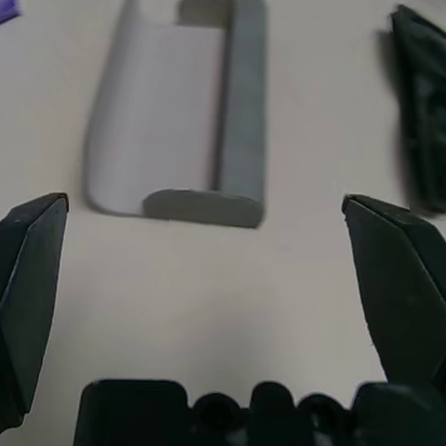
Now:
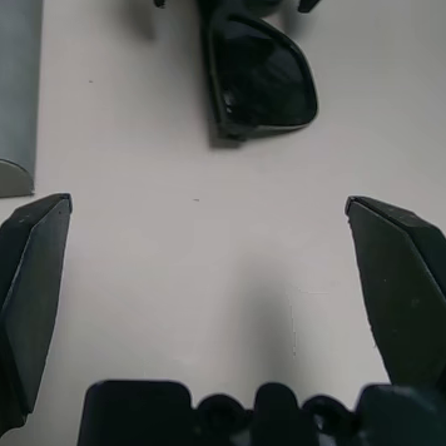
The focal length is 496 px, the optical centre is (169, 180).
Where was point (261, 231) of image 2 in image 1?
out of view
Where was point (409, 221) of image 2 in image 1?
on the gripper
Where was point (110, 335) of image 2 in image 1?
[326, 353]
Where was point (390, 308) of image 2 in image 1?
on the gripper
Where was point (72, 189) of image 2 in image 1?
[292, 228]
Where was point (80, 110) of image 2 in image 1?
[297, 162]
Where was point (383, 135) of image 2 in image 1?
out of view
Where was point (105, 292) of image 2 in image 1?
[321, 318]
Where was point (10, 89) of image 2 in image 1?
[251, 139]
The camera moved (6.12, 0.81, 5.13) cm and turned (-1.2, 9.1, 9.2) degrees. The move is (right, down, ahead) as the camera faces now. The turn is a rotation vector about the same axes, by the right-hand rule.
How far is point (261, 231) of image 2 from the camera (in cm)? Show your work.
Match in image 1: out of view, so can't triangulate
Depth by eye ~ 18.4 cm
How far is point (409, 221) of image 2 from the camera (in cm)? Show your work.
Match in image 1: it moves with the camera, so can't triangulate
Depth by eye ~ 10.4 cm
